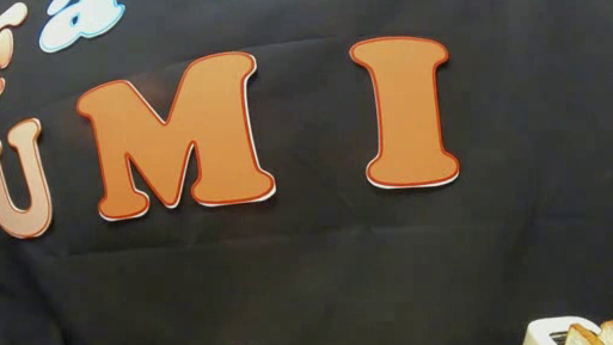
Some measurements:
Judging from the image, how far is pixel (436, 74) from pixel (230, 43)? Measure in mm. 346 millimetres
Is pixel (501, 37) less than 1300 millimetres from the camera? yes
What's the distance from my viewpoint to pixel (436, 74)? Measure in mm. 607 millimetres
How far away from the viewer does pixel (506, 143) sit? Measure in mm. 602 millimetres
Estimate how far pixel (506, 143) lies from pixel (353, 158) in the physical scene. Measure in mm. 271 millimetres
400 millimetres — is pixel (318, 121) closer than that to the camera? no
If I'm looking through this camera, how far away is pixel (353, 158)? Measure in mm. 625 millimetres
